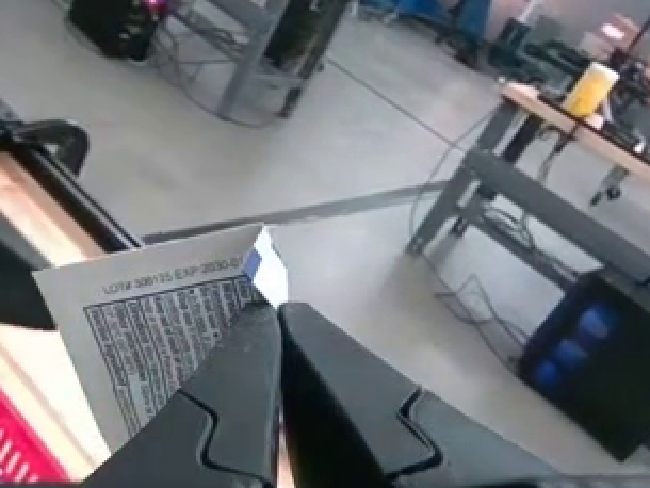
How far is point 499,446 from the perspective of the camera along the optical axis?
67 millimetres

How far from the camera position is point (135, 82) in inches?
129.62

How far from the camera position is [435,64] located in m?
5.257

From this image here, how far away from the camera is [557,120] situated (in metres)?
2.729

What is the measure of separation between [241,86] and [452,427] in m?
3.494

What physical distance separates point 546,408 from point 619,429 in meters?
0.235

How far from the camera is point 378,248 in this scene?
3078mm

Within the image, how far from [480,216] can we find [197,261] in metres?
3.173

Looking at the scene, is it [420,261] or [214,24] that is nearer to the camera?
[420,261]

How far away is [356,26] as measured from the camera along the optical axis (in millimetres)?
5461

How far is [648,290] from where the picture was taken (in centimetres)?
256.8

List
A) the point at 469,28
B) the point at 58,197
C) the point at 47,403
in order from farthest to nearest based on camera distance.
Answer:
the point at 469,28 > the point at 58,197 > the point at 47,403

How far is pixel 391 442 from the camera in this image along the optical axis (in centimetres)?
6.6

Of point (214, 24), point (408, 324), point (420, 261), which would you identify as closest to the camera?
point (408, 324)

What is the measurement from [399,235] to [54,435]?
2.974 m

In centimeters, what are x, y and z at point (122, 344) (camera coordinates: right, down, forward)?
(-3.4, 1.7, 11.2)

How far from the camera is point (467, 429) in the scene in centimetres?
6.9

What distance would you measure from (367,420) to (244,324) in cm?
3.0

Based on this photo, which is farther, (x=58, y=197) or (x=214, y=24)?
(x=214, y=24)

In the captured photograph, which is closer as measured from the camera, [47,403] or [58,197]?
[47,403]

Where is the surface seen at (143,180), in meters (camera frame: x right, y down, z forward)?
(-0.684, -0.241, 2.538)

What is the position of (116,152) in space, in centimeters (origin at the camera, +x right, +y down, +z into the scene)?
(-81.4, -35.7, 260.5)

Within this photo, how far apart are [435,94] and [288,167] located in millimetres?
1974
